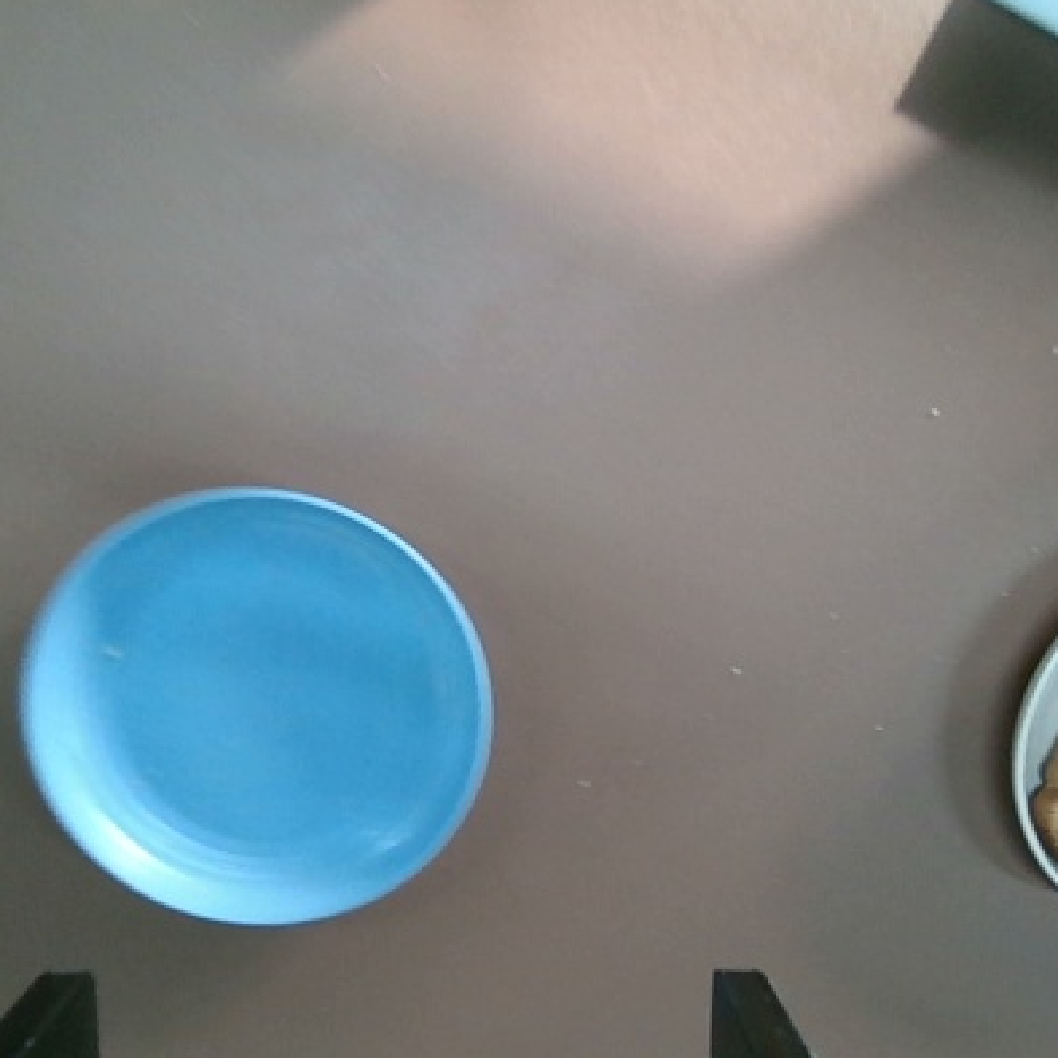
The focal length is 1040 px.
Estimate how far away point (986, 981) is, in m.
0.550
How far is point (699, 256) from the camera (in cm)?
45.0
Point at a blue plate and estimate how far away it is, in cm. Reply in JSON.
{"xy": [259, 707], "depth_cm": 46.9}
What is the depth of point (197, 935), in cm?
49.9
